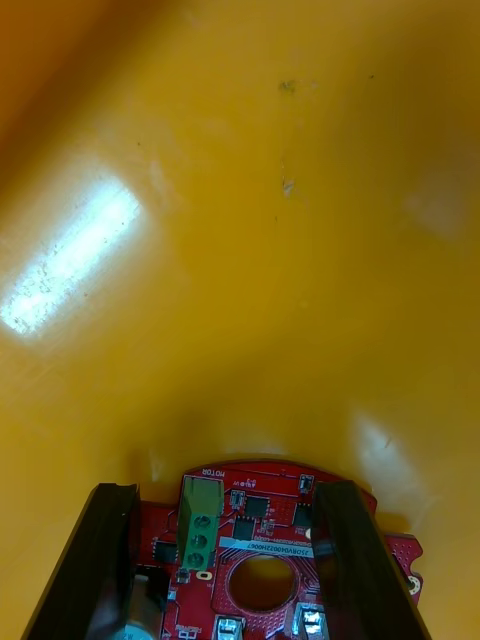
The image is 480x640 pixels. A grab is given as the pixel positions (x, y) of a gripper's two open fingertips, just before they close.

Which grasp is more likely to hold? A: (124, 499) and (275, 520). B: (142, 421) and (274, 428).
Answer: A

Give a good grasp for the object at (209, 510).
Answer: [[136, 507], [263, 516]]

